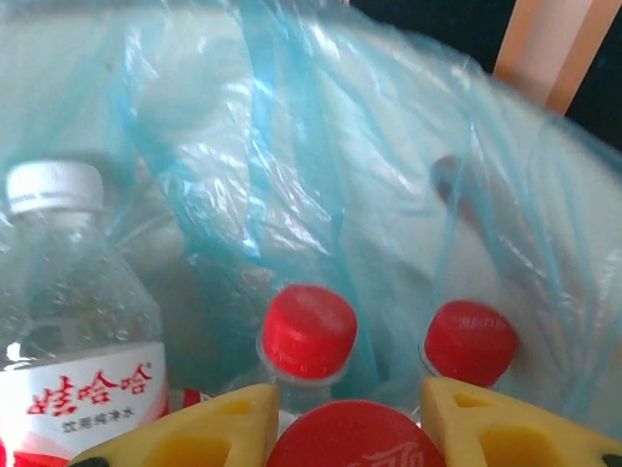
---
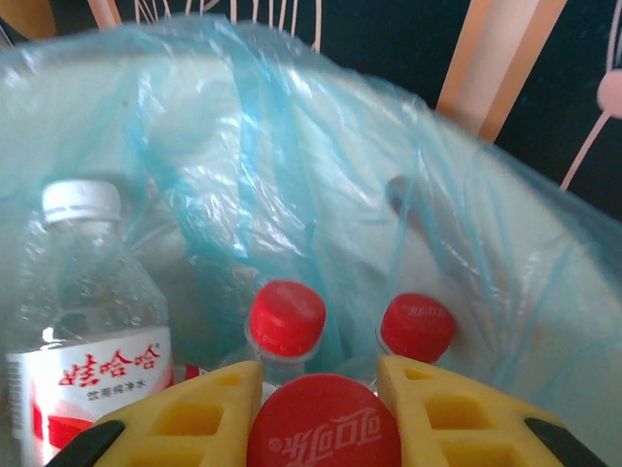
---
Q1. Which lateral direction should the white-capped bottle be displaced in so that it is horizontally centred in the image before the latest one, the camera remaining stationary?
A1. right

